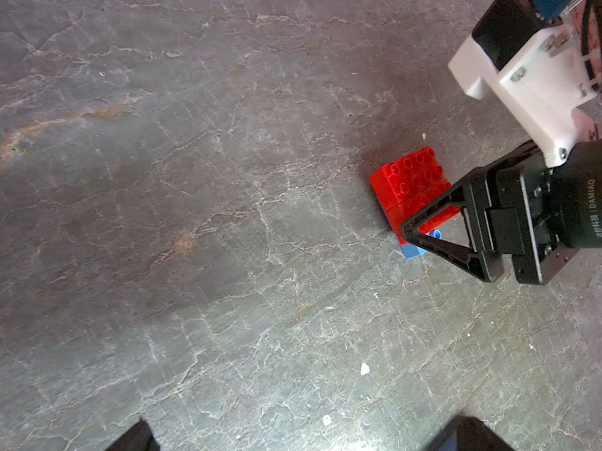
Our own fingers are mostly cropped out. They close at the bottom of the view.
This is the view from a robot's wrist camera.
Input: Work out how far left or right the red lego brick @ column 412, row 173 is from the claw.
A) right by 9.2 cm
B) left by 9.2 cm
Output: A)
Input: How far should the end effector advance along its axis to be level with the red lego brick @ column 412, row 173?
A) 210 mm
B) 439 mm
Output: A)
